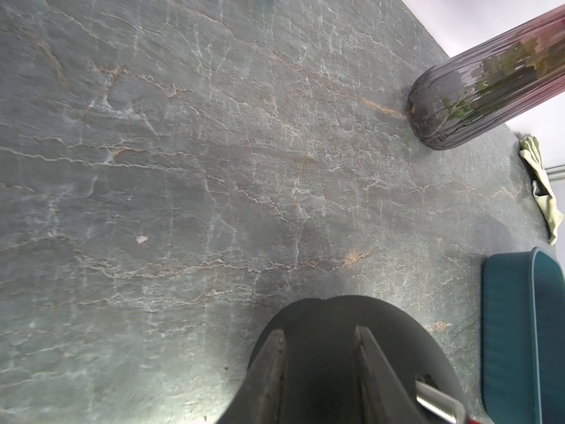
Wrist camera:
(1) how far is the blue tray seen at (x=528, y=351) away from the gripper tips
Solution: 13.6 inches
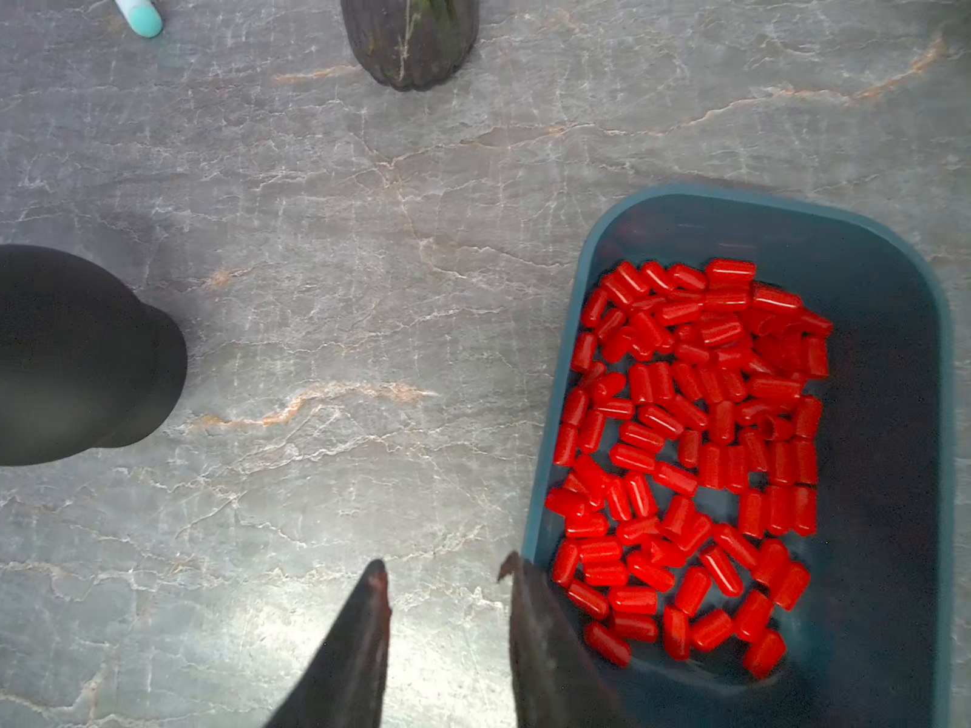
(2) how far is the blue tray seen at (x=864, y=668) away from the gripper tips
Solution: 8.8 inches
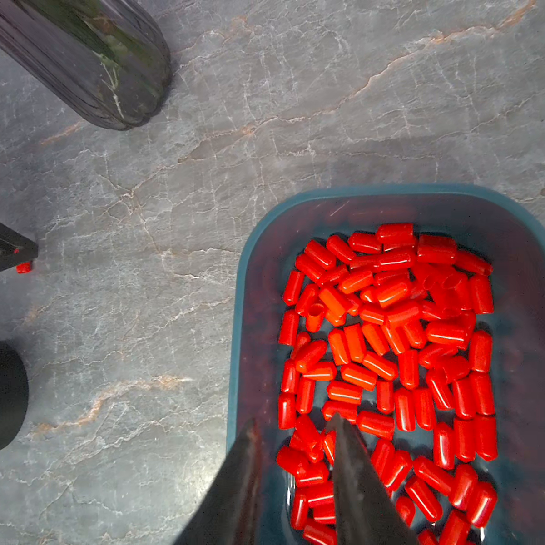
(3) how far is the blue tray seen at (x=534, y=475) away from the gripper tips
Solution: 5.7 inches
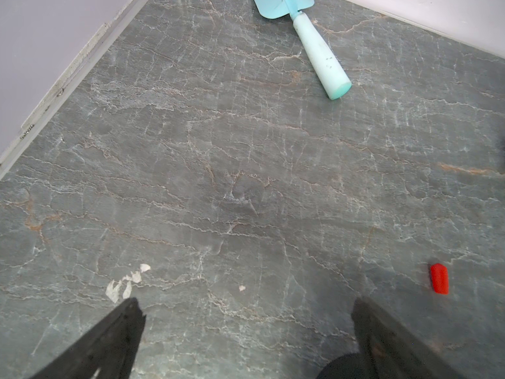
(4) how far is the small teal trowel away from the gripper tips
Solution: 9.4 inches
